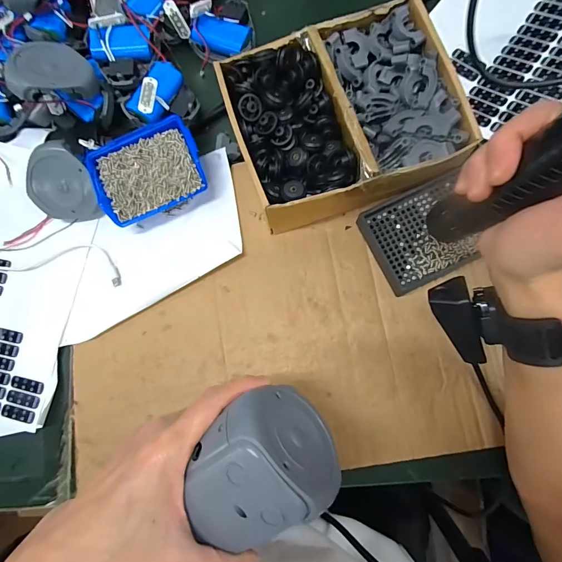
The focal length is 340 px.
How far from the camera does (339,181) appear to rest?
323 millimetres

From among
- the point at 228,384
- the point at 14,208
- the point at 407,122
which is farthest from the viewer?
the point at 14,208

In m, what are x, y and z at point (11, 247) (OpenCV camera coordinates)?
(-0.304, -0.037, 0.387)

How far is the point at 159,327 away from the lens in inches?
13.98

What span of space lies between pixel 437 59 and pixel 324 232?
0.613ft

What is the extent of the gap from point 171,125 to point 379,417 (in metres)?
0.360

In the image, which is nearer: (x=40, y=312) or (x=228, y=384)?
(x=228, y=384)

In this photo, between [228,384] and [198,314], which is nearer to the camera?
[228,384]

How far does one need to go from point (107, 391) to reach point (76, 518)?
167 millimetres

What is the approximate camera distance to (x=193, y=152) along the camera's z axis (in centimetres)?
34.4

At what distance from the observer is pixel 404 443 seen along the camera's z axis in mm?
319

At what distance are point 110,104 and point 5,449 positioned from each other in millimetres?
383

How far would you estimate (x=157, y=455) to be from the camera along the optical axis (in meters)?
0.207

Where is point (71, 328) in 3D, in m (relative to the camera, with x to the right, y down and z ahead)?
(-0.222, 0.050, 0.364)

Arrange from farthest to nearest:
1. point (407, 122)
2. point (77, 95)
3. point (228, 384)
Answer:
point (77, 95) → point (407, 122) → point (228, 384)

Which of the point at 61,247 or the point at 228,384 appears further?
the point at 61,247

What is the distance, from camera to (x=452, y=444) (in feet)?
1.035

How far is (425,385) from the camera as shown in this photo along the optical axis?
0.329 meters

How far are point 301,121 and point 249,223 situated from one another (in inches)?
4.60

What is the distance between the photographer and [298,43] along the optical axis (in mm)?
336

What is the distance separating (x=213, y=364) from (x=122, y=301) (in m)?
0.119

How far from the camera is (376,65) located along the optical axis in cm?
33.1

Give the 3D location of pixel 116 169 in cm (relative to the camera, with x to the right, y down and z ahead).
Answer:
(-17.2, -11.6, 35.8)
